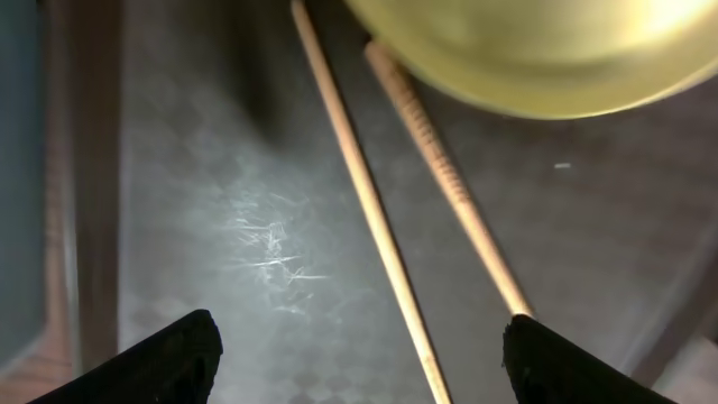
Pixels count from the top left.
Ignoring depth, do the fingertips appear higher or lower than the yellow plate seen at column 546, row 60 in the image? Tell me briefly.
In the image, the fingertips appear lower than the yellow plate seen at column 546, row 60.
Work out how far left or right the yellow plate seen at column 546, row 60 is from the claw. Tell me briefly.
0.069 m right, approximately.
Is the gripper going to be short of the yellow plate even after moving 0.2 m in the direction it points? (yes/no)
no
